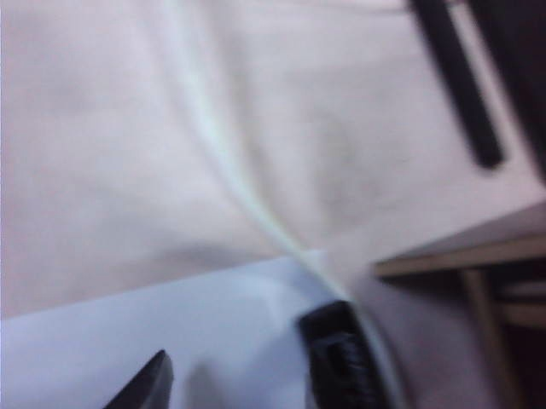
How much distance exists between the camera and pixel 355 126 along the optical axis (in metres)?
0.147

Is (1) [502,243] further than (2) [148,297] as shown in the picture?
No

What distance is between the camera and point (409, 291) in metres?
0.137

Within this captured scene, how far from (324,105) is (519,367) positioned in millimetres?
100

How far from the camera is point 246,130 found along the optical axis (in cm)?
13.3

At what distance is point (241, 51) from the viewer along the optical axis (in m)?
0.139

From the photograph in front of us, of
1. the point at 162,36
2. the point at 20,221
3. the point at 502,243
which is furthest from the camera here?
the point at 162,36

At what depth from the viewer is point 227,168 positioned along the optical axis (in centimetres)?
12.8

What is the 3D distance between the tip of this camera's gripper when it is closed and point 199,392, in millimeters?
26

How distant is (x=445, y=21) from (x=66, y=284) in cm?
17.2

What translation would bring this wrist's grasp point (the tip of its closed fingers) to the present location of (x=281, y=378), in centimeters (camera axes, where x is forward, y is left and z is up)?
(2.2, -1.0, -1.6)

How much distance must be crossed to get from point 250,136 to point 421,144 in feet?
0.227

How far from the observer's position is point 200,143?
12.7 centimetres

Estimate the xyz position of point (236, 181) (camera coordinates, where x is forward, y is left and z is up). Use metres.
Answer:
(0.128, 0.014, 0.007)

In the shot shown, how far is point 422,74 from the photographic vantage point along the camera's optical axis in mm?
162

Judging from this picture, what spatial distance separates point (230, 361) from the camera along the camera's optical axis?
0.283ft

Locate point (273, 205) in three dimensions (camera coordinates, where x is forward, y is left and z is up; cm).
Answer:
(12.9, 0.2, -0.1)

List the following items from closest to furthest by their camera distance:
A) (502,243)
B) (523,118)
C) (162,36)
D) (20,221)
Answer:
1. (502,243)
2. (20,221)
3. (162,36)
4. (523,118)

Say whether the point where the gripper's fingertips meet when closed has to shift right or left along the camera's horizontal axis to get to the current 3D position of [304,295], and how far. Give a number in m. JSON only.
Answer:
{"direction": "right", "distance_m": 0.018}

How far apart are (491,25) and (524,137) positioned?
53 millimetres

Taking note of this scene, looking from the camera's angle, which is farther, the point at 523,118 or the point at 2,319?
the point at 523,118

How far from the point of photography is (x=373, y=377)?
11.7cm

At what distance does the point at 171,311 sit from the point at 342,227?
6.2 cm

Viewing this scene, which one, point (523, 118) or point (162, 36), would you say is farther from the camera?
point (523, 118)

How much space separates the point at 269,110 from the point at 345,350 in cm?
8.3

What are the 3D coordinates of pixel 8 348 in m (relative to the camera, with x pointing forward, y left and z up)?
(0.099, 0.069, -0.037)

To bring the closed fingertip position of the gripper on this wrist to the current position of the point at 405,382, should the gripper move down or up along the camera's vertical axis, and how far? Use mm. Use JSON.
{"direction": "down", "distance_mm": 22}
